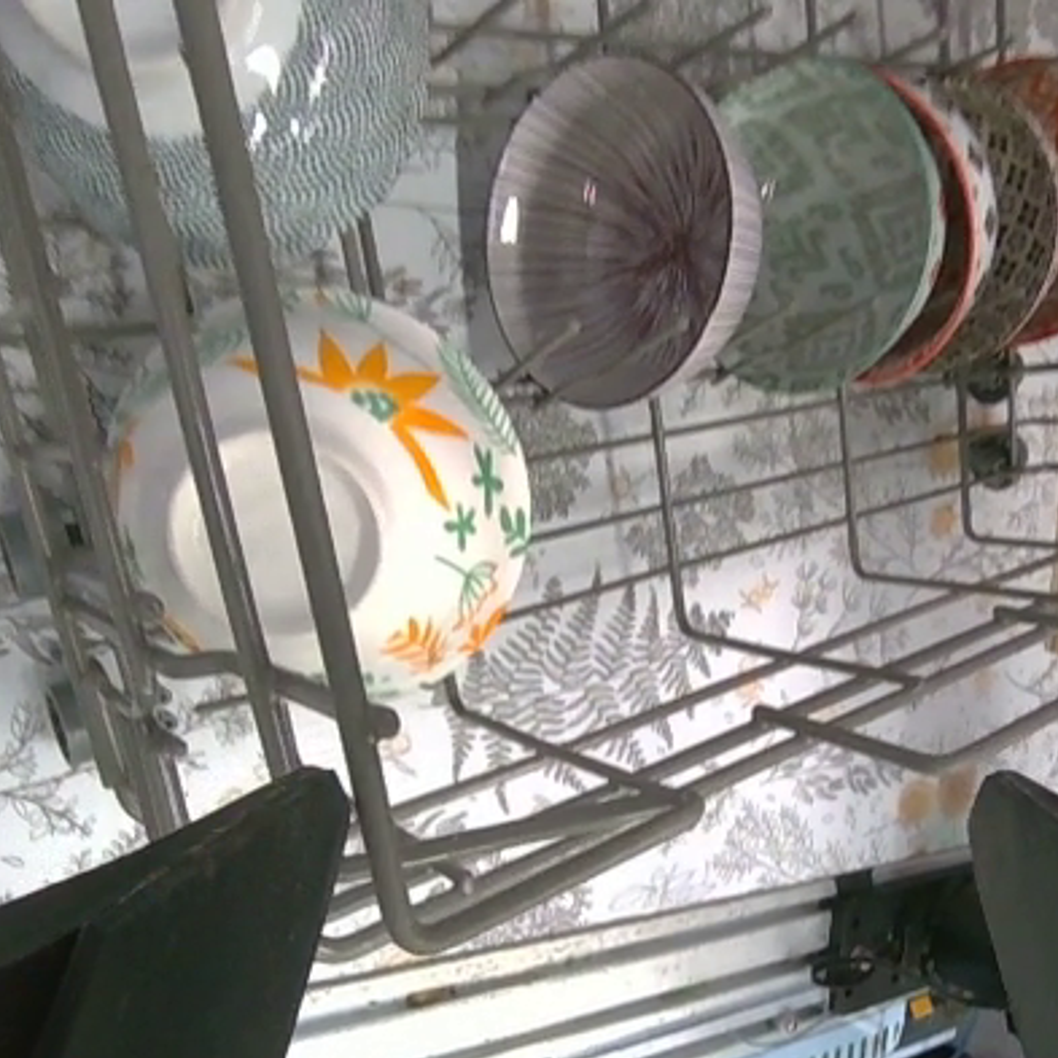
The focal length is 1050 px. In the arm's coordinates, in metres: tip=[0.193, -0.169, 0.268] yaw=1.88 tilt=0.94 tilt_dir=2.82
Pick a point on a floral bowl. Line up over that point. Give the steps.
Floral bowl: at (424, 477)
Going straight down, the gripper lands at: (291, 658)
Offset right in the picture ≈ 0.032 m
Offset up in the picture ≈ 0.045 m
Picture right, in the arm's axes = (cos(yaw), sin(yaw)) = (cos(1.88), sin(1.88)) = (-0.304, 0.953)
Picture up, in the arm's axes = (-sin(yaw), cos(yaw)) = (-0.953, -0.304)
Move = offset right * picture right + offset up * picture up = 0.032 * (-0.304, 0.953) + 0.045 * (-0.953, -0.304) = (-0.053, 0.017) m
Target = tip + move = (0.193, -0.169) + (-0.053, 0.017) = (0.140, -0.152) m
Distance to move = sqrt((-0.053)^2 + 0.017^2) = 0.056 m
Lined up before the move (within 0.02 m)? 0.056 >= 0.02, so no
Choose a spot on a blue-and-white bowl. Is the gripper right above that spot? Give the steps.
Blue-and-white bowl: at (329, 74)
Going straight down, the gripper lands at: (291, 658)
Offset right in the picture ≈ 0.015 m
Offset up in the picture ≈ 0.140 m
Picture right, in the arm's axes = (cos(yaw), sin(yaw)) = (cos(1.88), sin(1.88)) = (-0.304, 0.953)
Picture up, in the arm's axes = (-sin(yaw), cos(yaw)) = (-0.953, -0.304)
Move = offset right * picture right + offset up * picture up = 0.015 * (-0.304, 0.953) + 0.140 * (-0.953, -0.304) = (-0.138, -0.028) m
Target = tip + move = (0.193, -0.169) + (-0.138, -0.028) = (0.055, -0.197) m
Distance to move = sqrt((-0.138)^2 + (-0.028)^2) = 0.141 m
Lined up (within 0.02 m)? 0.141 >= 0.02, so no
